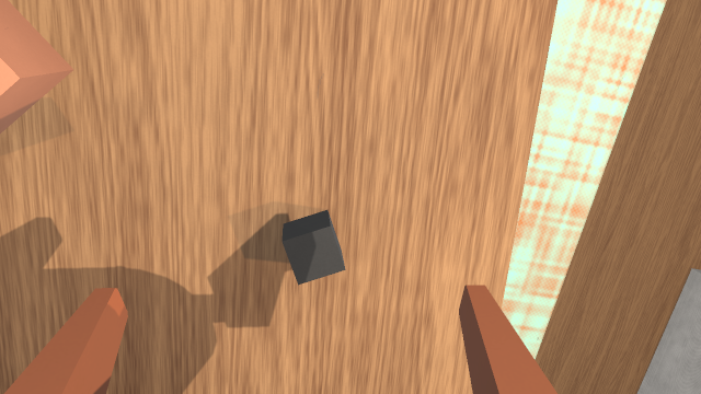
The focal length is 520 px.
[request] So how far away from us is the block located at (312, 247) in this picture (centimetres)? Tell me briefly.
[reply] 21.2 cm, roughly.
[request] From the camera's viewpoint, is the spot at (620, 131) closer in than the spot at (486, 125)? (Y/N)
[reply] N.
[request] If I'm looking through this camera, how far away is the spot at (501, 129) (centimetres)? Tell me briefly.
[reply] About 22.6 cm from the camera.
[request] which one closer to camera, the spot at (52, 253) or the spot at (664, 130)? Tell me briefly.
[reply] The spot at (52, 253) is the nearer one.
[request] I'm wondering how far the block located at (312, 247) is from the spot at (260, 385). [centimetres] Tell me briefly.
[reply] I get 8.7 cm.
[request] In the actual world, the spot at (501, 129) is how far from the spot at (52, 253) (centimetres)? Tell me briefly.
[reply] 20.1 cm or so.
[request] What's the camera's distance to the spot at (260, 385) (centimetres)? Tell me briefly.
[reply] Close to 25.3 cm.
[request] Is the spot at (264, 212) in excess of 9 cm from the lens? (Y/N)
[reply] Y.
